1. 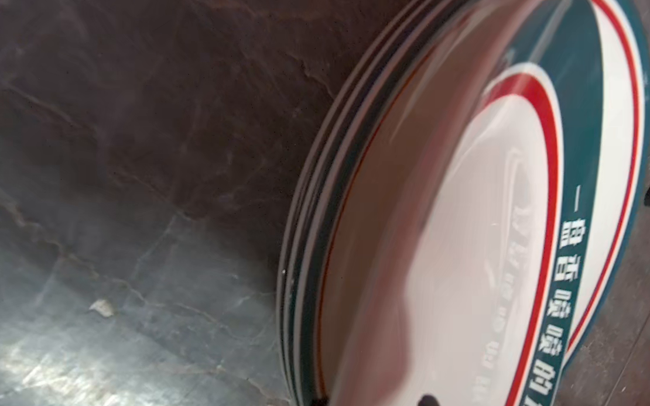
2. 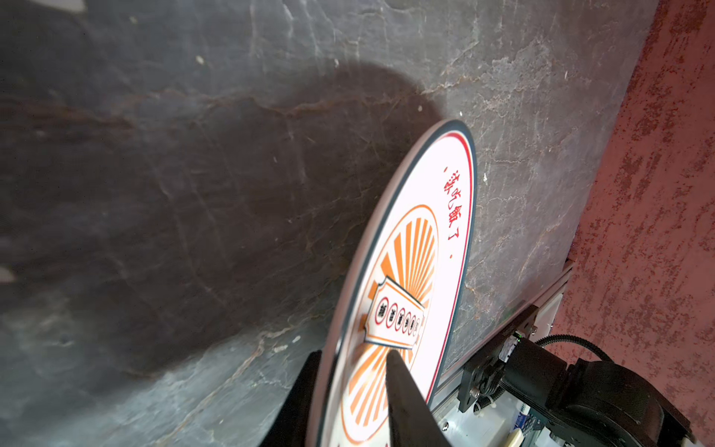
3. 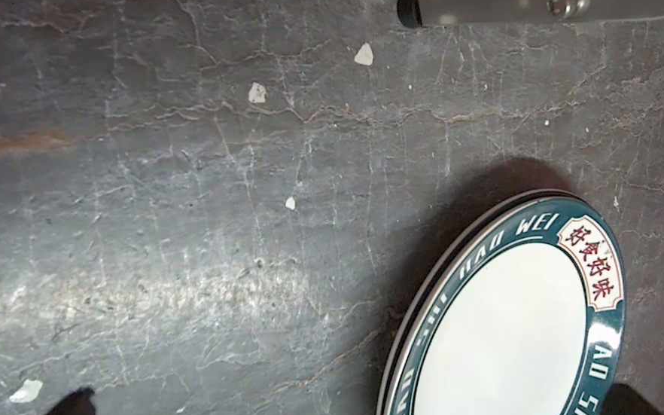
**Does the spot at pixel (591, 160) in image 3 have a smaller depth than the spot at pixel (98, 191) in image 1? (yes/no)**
no

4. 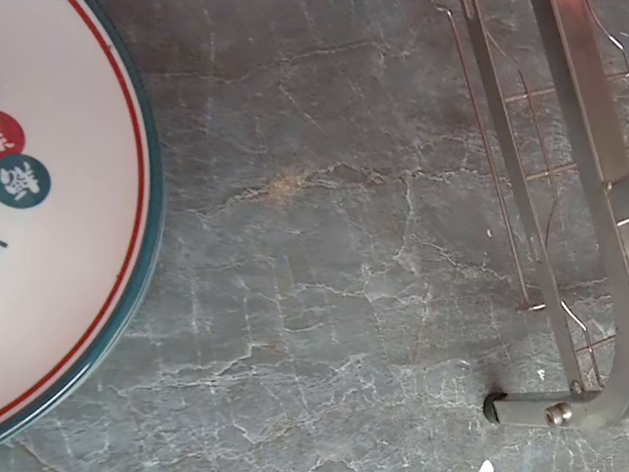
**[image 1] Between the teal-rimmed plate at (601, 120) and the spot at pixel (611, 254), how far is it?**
about 8.2 centimeters

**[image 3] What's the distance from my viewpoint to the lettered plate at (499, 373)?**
about 29.6 centimeters

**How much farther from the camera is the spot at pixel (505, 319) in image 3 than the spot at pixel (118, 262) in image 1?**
17.4 centimeters

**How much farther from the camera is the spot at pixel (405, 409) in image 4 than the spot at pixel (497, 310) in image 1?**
13.2 centimeters

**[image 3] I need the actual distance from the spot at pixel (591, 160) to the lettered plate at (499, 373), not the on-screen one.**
about 12.9 centimeters

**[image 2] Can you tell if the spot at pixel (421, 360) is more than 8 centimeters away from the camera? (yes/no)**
yes

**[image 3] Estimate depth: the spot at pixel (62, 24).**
about 14.7 centimeters

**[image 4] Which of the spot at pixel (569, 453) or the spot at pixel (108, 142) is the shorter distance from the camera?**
the spot at pixel (108, 142)

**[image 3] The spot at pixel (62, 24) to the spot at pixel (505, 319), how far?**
about 24.6 centimeters

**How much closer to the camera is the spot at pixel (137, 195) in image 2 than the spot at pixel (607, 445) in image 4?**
24.2 centimeters

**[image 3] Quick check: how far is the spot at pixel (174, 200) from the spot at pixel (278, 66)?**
about 5.8 centimeters

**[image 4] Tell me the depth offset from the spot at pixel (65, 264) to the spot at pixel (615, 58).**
about 10.7 centimeters

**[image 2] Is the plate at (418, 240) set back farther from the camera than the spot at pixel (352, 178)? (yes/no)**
yes

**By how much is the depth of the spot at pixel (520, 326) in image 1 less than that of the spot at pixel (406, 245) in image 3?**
6.4 centimeters

